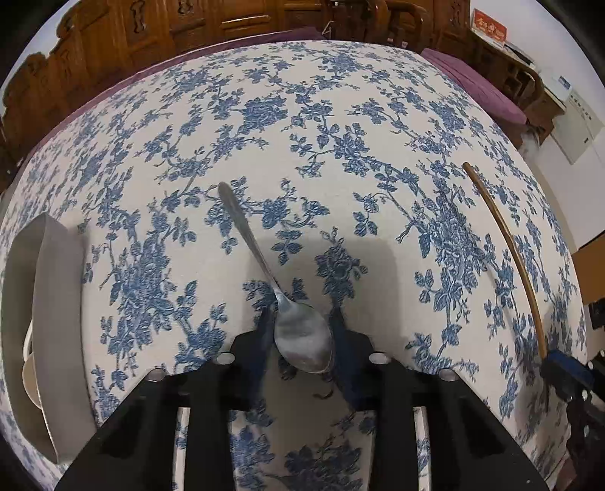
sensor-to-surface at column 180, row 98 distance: 22.6cm
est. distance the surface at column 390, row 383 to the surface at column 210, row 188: 17.0cm
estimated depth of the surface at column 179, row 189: 16.4cm
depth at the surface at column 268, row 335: 10.1cm
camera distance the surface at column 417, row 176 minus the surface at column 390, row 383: 10.4cm
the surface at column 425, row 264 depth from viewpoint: 14.2cm
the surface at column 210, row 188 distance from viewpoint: 16.4cm
